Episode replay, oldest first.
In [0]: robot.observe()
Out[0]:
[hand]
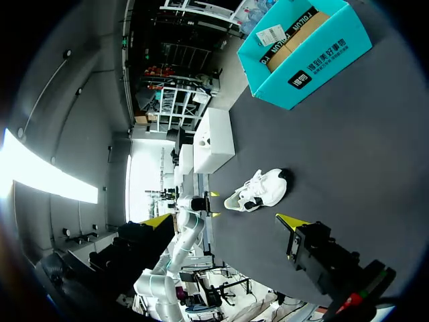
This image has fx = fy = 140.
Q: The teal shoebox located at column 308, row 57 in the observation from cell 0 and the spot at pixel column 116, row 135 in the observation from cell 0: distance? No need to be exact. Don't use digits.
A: nineteen feet
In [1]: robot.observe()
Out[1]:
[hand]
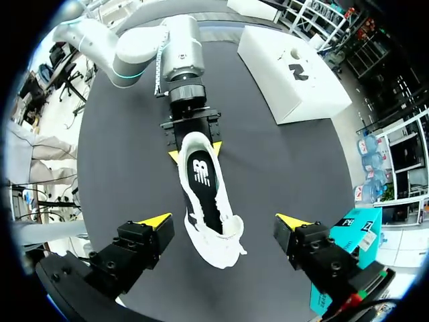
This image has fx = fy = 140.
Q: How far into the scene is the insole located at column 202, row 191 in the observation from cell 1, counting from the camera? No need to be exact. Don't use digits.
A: one foot
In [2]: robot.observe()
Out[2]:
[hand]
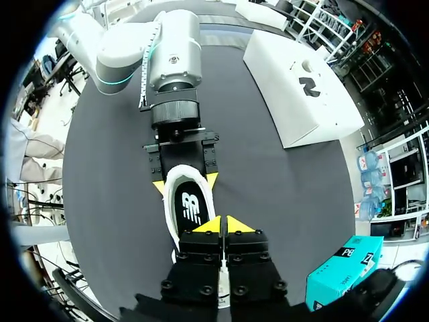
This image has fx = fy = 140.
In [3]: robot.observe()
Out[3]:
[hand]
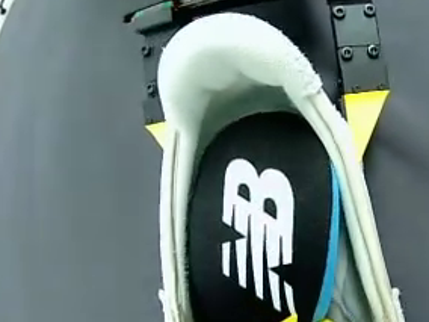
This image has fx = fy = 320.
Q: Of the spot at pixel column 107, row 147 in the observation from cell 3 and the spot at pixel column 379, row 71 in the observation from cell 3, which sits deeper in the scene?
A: the spot at pixel column 107, row 147 in the observation from cell 3
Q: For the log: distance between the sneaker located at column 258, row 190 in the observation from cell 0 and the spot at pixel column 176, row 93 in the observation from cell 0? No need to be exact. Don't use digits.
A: twelve feet
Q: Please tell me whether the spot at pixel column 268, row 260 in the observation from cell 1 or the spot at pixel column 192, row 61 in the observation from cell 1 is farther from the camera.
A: the spot at pixel column 268, row 260 in the observation from cell 1
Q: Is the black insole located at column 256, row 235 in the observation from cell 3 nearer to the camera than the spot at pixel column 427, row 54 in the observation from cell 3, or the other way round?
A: the black insole located at column 256, row 235 in the observation from cell 3
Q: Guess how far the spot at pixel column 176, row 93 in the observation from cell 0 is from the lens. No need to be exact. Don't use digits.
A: ten feet
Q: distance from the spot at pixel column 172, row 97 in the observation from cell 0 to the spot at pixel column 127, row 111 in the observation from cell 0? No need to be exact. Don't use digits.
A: seven feet
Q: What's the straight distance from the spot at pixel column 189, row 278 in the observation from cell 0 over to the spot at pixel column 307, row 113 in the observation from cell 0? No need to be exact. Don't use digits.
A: nine feet
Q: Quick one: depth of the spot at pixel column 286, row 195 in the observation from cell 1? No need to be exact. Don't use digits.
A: one foot
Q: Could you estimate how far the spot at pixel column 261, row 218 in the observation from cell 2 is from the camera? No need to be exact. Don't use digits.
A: one foot
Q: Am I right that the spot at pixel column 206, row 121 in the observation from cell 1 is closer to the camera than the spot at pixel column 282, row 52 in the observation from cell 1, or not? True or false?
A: true
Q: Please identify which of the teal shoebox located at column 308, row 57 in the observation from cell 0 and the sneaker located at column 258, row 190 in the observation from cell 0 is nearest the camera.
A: the teal shoebox
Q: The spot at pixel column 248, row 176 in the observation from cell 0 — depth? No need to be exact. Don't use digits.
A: two feet
